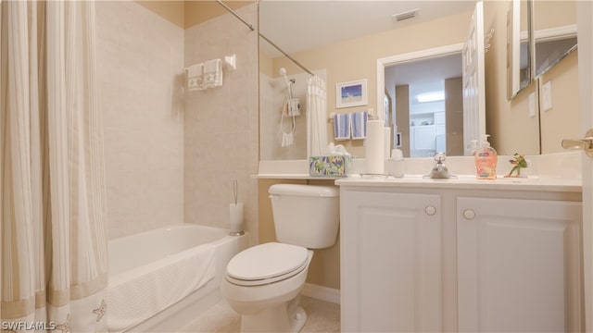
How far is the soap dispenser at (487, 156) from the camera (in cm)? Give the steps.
Edges: (485, 134), (485, 179)
Physical size ≈ 19.2 cm
Size in pixels = 179 − 134 = 45 px
Focal length ≈ 260 px
Depth = focal length × physical size / size in pixels = 260 × 19.2 / 45 = 110.9 cm
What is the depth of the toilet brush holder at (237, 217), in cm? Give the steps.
Edges: (236, 202), (236, 235)
Physical size ≈ 24.4 cm
Size in pixels = 235 − 202 = 33 px
Depth = focal length × physical size / size in pixels = 260 × 24.4 / 33 = 192.2 cm
